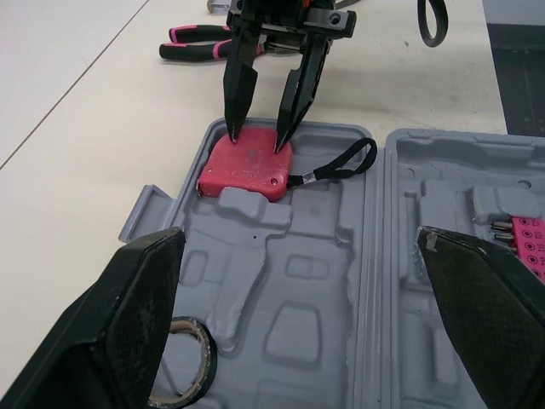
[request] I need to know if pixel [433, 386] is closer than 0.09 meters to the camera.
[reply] No.
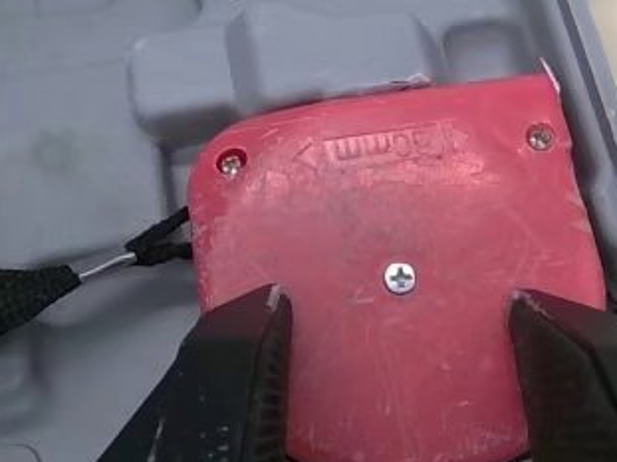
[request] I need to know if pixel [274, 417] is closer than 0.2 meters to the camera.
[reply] Yes.
